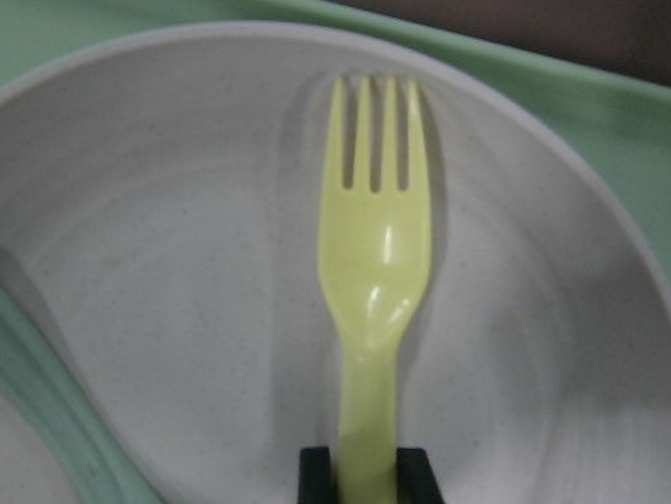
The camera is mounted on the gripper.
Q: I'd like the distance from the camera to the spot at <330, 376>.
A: ~158 mm
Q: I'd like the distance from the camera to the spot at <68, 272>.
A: ~151 mm
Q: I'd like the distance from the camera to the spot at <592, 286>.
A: ~144 mm
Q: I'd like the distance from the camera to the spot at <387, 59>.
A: ~128 mm
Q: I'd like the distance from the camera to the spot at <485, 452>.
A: ~163 mm
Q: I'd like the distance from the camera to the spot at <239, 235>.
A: ~151 mm
